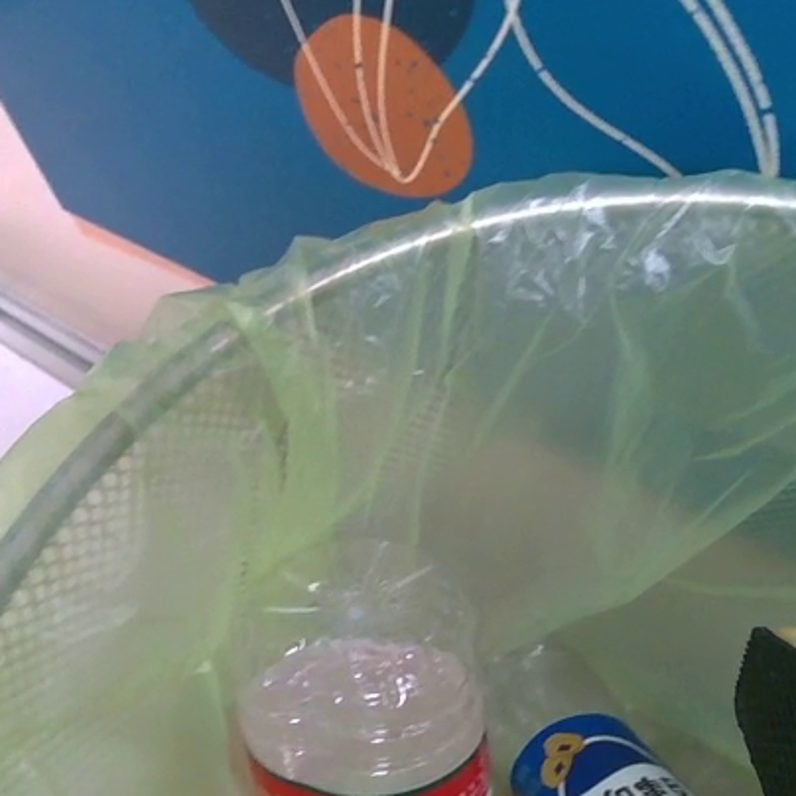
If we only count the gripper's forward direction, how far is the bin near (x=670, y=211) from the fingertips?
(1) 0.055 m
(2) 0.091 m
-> (2) 0.091 m
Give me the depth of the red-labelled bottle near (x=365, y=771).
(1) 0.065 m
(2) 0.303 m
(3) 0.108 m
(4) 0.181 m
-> (4) 0.181 m
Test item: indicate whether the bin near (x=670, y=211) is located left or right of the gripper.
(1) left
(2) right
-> (2) right
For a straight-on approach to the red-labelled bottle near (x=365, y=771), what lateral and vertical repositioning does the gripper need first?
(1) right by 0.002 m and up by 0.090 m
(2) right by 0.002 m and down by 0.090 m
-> (2) right by 0.002 m and down by 0.090 m
